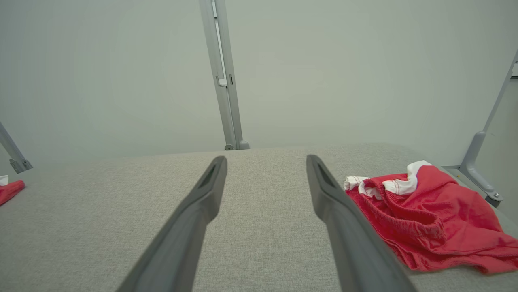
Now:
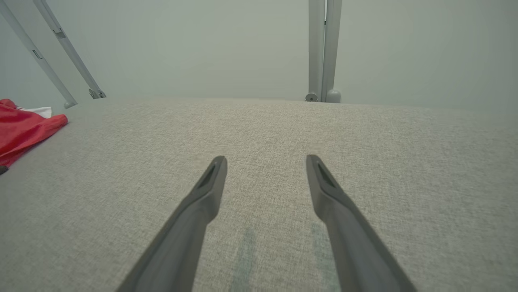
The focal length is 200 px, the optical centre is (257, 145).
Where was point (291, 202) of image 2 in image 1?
hidden
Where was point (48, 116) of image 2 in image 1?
[5, 183]
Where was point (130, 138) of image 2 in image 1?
[96, 187]
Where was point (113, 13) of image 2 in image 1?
[51, 91]
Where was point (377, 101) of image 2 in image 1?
[270, 146]
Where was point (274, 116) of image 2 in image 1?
[194, 161]
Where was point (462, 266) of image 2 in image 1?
[263, 204]
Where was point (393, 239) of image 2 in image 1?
[241, 201]
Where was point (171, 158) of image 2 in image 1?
[131, 192]
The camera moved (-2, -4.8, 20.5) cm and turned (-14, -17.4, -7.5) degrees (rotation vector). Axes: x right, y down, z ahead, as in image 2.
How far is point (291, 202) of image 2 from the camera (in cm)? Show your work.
Match in image 1: hidden, so can't triangulate
Estimated depth ≈ 15.7 cm
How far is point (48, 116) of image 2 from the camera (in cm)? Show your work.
Match in image 1: (5, 183)
Lens distortion: too large to triangulate
Estimated depth ≈ 36.4 cm
